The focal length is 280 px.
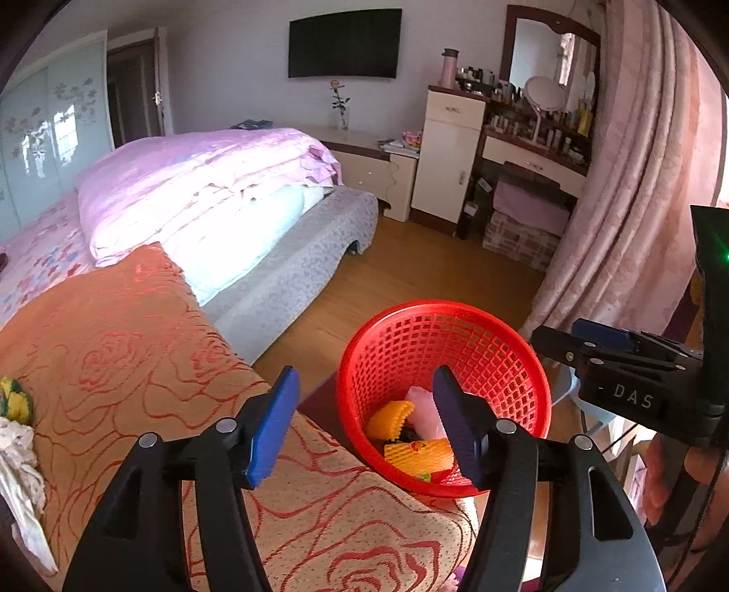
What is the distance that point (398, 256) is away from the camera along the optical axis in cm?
131.2

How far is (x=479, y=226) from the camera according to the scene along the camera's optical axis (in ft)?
4.97

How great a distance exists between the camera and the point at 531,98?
83.0cm

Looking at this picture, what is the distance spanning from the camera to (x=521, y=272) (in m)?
1.30

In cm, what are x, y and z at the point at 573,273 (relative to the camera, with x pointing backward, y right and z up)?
(-64.3, 60.0, 8.5)

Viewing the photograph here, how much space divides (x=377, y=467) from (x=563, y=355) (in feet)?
0.48

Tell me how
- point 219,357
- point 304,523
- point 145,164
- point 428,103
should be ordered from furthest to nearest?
point 428,103
point 145,164
point 219,357
point 304,523

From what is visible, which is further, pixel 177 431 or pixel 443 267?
pixel 443 267

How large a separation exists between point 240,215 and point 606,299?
105.8 centimetres

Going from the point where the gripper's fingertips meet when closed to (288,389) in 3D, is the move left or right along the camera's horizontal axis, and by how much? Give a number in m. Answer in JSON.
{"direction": "left", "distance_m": 0.029}

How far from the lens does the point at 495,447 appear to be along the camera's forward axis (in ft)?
0.22

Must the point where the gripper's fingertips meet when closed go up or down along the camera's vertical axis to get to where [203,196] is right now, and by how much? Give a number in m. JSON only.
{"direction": "up", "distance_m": 0.306}

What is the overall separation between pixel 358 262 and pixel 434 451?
40.89 inches

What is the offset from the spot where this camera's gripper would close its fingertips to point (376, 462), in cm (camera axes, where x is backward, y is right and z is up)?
(-5.3, 0.9, -8.2)

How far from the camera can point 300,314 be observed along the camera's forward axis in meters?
1.01

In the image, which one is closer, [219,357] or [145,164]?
[219,357]

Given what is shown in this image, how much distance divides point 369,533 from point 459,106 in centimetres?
142.9

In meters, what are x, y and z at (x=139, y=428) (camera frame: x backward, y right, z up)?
(-0.130, -0.152, -0.084)

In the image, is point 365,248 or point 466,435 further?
point 365,248

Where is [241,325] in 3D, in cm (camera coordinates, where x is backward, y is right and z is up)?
(-71.4, -33.4, -5.9)

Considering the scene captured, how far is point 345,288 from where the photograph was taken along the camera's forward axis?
3.680 feet

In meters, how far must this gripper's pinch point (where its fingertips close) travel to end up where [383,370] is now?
0.21

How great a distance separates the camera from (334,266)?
1.07 m

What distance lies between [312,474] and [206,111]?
3635mm

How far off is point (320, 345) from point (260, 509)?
32.36 inches

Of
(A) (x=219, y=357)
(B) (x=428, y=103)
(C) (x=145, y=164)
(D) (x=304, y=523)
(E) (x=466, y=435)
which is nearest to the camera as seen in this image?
(E) (x=466, y=435)

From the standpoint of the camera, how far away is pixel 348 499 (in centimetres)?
12.4
